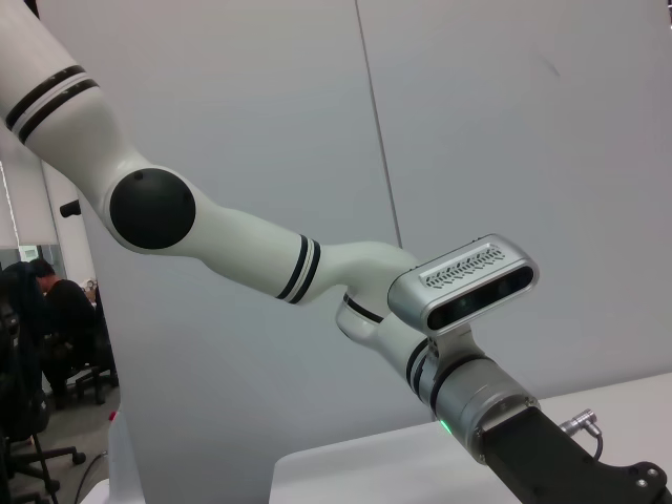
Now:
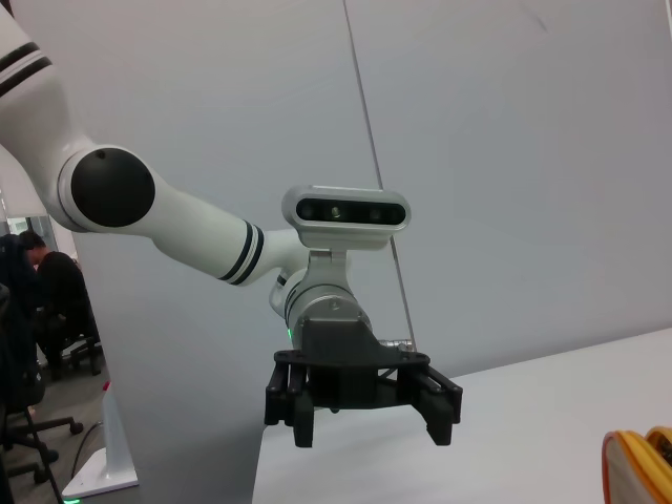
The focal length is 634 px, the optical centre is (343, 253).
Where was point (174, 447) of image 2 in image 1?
[185, 478]
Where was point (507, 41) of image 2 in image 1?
[521, 84]
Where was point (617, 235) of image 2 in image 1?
[630, 275]
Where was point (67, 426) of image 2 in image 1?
[70, 456]
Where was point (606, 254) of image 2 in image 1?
[618, 294]
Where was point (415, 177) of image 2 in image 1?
[430, 214]
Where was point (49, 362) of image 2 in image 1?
[54, 391]
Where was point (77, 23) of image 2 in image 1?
[107, 60]
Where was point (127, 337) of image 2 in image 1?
[143, 365]
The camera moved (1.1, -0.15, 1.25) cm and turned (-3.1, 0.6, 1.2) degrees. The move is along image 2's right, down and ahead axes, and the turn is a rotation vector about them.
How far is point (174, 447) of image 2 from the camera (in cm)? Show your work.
In image 1: (185, 478)
Lens distortion: small
Corrected for the turn = (185, 478) rotated by (3.1, -0.6, -1.2) degrees = (185, 444)
Disparity in x = 185 - 174 = 11 px
Pixels from centre = 185 - 343 = -158 px
Depth = (focal length · move right - pixels from centre · move ahead) / disparity = (634 · 1.1 - (-158) · 1.25) / 11 = (697.4 - (-197.5)) / 11 = 894.9 / 11 = 81.4 cm
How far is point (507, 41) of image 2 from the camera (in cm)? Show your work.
In image 1: (521, 84)
Lens distortion: small
Corrected for the turn = (521, 84) rotated by (3.1, -0.6, -1.2) degrees = (513, 44)
Disparity in x = 513 - 507 = 6 px, too small to triangulate
Estimated depth ≈ 81.0 cm
